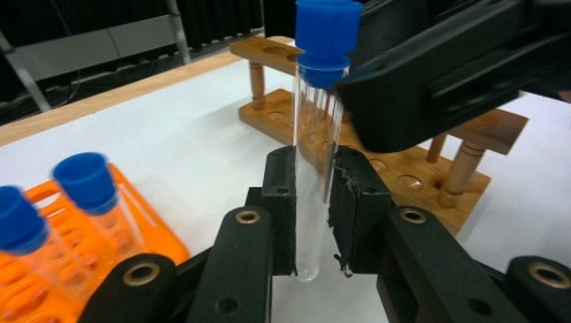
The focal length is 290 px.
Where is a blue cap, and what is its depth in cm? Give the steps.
Pixel: (82, 175)
Endpoints: (70, 156), (110, 209)
Span in the image = √((110 - 70)² + (209 - 156)²) = 66 px
Physical span ≈ 2.3 cm
Distance from the camera = focal length · physical span / span in the image = 290 · 2.3 / 66 = 10.1 cm
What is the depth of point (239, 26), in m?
2.448
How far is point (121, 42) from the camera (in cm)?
150.3
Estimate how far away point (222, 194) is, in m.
0.247
